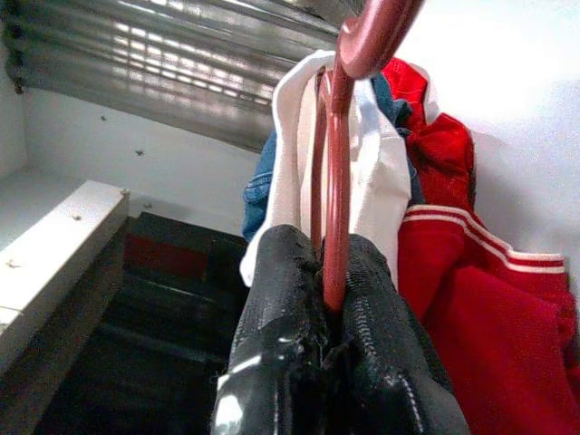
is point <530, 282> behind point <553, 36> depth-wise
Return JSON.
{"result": false}

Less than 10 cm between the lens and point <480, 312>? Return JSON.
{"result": false}

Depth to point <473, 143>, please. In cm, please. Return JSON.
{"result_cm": 27.2}

